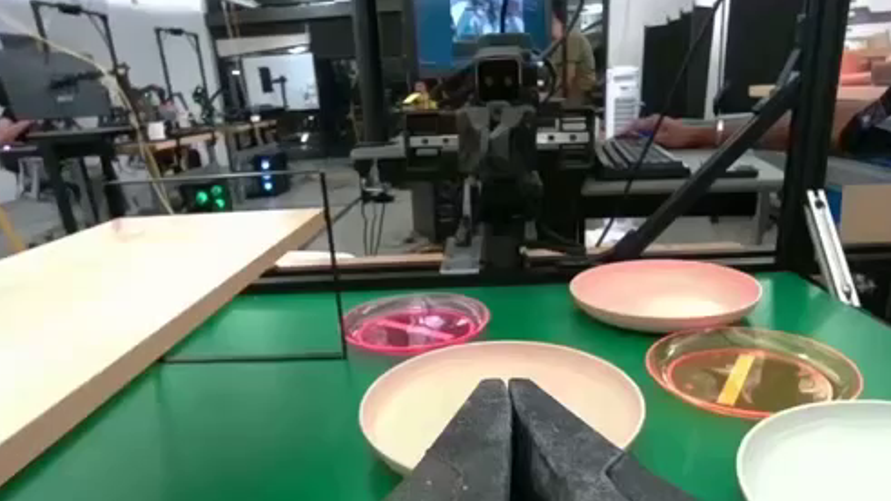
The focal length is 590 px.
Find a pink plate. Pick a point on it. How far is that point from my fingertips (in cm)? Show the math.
Where the fingertips would meet: at (509, 417), depth ≈ 11.0 cm
Pink plate: at (645, 296), depth ≈ 67.3 cm
Forward = object depth - fingertip depth = 67.3 - 11.0 = 56.3 cm
Right of the fingertips ≈ 20.8 cm
Down from the fingertips ≈ -3.9 cm
Total distance = √(forward² + right² + down²) = √(56.3² + 20.8² + (-3.9)²) = 60.1 cm
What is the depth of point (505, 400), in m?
0.10
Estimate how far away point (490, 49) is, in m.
0.60
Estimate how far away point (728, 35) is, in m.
2.96
